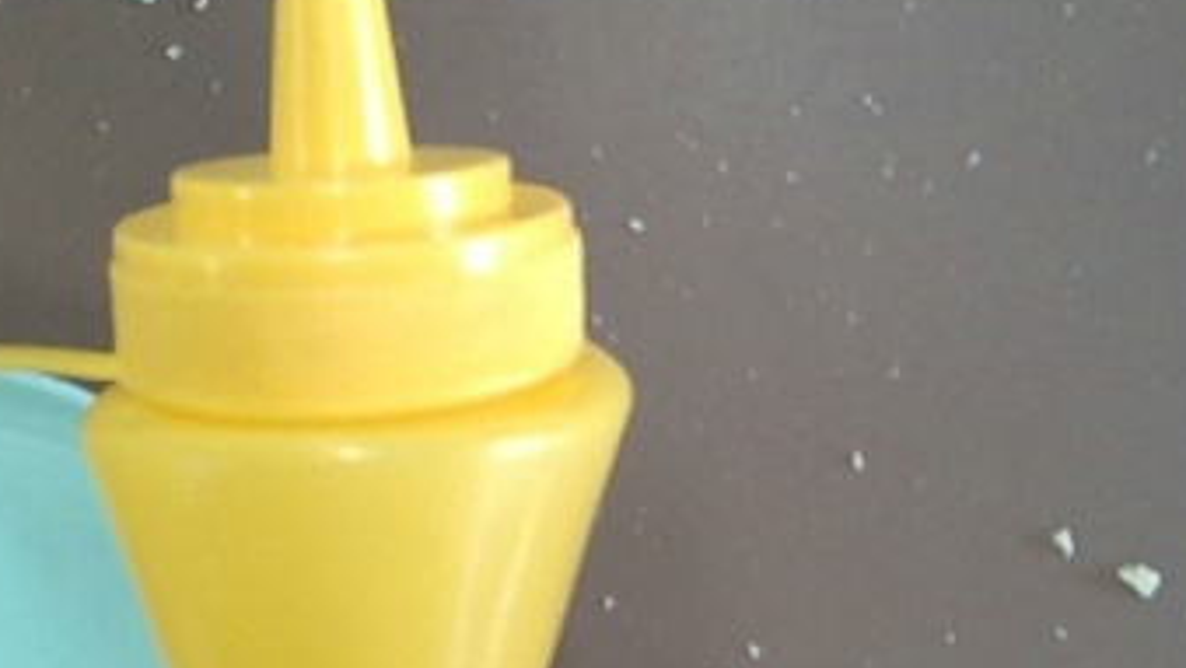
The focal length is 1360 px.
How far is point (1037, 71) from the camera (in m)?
0.28
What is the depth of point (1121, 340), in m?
0.28
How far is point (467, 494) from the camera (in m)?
0.10
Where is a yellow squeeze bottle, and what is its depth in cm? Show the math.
Location: (355, 431)
Edge pixels: (93, 458), (570, 583)
Apparent size = √((570 − 93)² + (583 − 458)²) = 493 px
Physical size ≈ 3.7 cm
Distance from the camera = focal length × physical size ÷ apparent size = 1360 × 3.7 ÷ 493 = 10.2 cm
